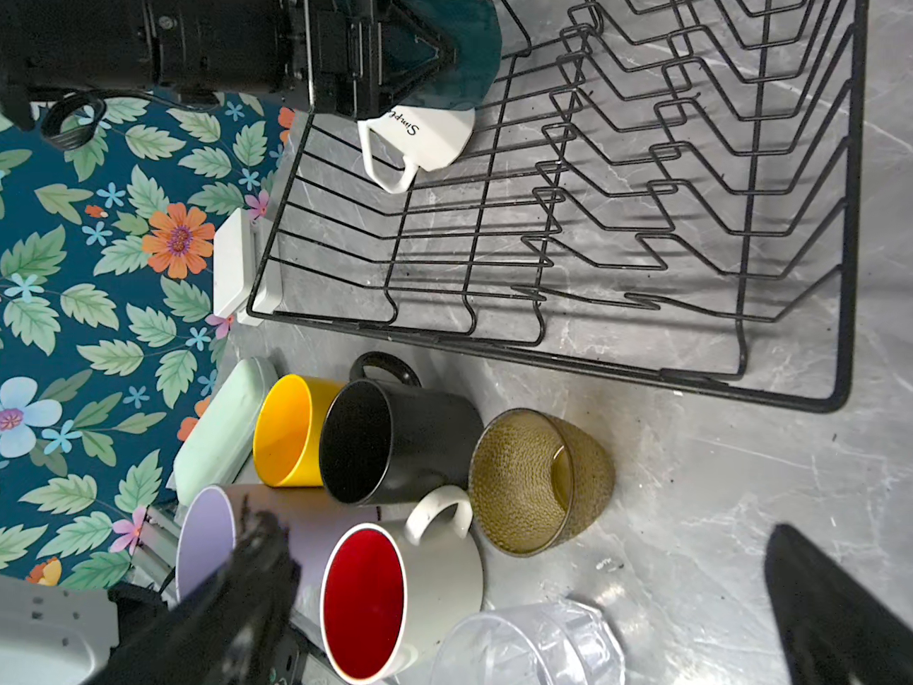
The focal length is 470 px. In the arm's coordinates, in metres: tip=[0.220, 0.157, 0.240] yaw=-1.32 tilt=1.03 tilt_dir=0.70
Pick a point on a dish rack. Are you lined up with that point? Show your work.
Dish rack: at (631, 237)
Going straight down, the gripper lands at: (760, 518)
Offset right in the image ≈ -0.052 m
Offset up in the image ≈ 0.179 m
Image right, in the arm's axes = (cos(yaw), sin(yaw)) = (cos(-1.32), sin(-1.32)) = (0.248, -0.969)
Image up, in the arm's axes = (-sin(yaw), cos(yaw)) = (0.969, 0.248)
Move = offset right × image right + offset up × image up = -0.052 × (0.248, -0.969) + 0.179 × (0.969, 0.248) = (0.161, 0.095) m
Target = tip + move = (0.220, 0.157) + (0.161, 0.095) = (0.381, 0.252) m
Distance to move = √(0.161² + 0.095²) = 0.187 m
Lined up (within 0.02 m)? 0.187 ≥ 0.02, so no
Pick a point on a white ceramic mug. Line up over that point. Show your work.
White ceramic mug: at (405, 570)
Going straight down, the gripper lands at: (760, 518)
Offset right in the image ≈ -0.192 m
Offset up in the image ≈ -0.027 m
Image right, in the arm's axes = (cos(yaw), sin(yaw)) = (cos(-1.32), sin(-1.32)) = (0.248, -0.969)
Image up, in the arm's axes = (-sin(yaw), cos(yaw)) = (0.969, 0.248)
Move = offset right × image right + offset up × image up = -0.192 × (0.248, -0.969) + (-0.027) × (0.969, 0.248) = (-0.074, 0.179) m
Target = tip + move = (0.220, 0.157) + (-0.074, 0.179) = (0.146, 0.336) m
Distance to move = √((-0.074)² + 0.179²) = 0.194 m
Already lined up (within 0.02 m)? 0.194 ≥ 0.02, so no
